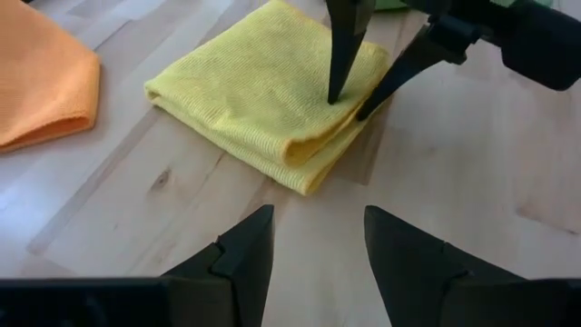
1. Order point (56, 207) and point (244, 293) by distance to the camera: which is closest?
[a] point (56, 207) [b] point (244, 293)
b
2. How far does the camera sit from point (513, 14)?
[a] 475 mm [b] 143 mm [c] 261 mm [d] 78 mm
b
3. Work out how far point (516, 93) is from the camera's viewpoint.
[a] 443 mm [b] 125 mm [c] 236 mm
c
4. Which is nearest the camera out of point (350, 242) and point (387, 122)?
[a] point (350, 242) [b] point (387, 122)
a
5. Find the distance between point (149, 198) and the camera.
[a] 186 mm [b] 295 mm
a
